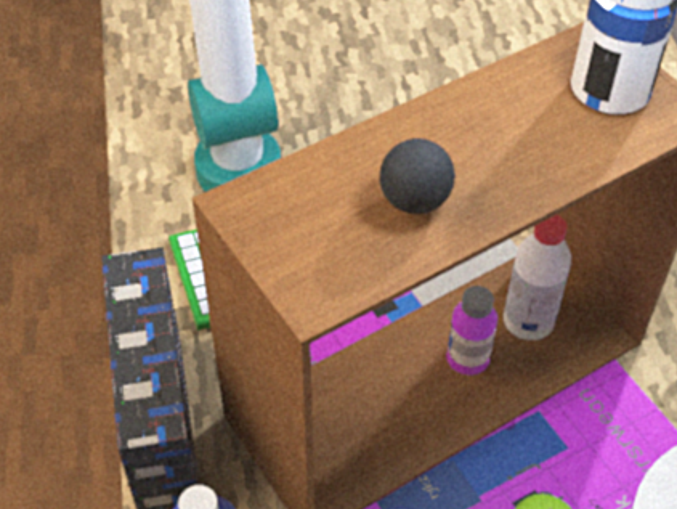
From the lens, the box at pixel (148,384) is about ninety-three centimetres away.
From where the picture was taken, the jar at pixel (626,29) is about eighty-three centimetres away.
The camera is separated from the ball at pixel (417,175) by seventy-nine centimetres.
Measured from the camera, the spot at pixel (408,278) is seventy-nine centimetres away.
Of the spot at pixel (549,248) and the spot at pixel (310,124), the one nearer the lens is the spot at pixel (549,248).
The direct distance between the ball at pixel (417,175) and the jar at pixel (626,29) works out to twenty centimetres.
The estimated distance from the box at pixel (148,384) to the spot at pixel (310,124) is fifty-two centimetres.
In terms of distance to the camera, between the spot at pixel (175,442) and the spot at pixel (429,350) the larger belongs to the spot at pixel (429,350).
